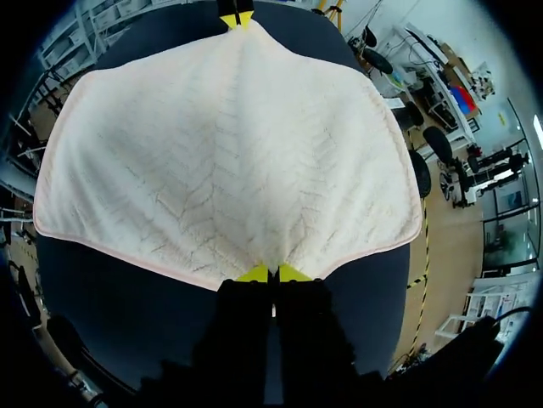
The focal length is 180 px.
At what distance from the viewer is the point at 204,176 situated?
16.2cm

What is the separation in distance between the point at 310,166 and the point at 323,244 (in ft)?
0.274

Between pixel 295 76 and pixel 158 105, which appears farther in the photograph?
pixel 295 76

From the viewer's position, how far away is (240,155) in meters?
0.172

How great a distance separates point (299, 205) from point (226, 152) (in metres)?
0.090

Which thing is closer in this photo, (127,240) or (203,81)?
(127,240)

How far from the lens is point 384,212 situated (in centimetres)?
20.3

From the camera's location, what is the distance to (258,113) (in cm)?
18.5

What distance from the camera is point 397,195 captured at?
0.714 feet

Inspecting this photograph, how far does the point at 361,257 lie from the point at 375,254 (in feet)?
0.104

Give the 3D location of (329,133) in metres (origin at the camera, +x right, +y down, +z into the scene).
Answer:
(0.067, -0.084, 0.204)

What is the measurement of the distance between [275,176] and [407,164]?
0.236 metres

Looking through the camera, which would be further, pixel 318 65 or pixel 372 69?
pixel 372 69

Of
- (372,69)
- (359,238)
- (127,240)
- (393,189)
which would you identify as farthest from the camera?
(372,69)

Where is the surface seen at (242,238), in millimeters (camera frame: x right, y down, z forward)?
(-29, 32, 153)

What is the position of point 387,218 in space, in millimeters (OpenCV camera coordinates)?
(149, 23, 205)

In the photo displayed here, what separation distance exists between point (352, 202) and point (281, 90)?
0.168m

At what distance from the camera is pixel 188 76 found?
18.1 centimetres

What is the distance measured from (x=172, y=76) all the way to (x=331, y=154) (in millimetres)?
244

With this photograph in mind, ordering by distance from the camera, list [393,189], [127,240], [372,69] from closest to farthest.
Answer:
[127,240]
[393,189]
[372,69]

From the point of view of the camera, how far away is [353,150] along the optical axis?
209 mm

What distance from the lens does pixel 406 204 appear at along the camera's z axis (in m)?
0.225

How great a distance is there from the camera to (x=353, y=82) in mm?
250
